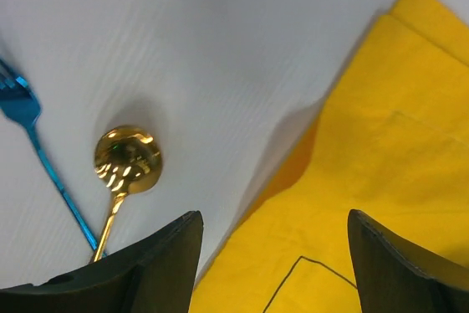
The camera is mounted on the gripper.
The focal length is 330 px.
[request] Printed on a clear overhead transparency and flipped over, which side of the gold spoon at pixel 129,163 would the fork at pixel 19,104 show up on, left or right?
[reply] right
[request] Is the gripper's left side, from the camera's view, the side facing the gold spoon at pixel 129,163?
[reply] yes
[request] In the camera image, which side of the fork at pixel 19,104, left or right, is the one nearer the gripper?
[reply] right
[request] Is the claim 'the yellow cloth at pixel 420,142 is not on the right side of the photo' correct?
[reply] no
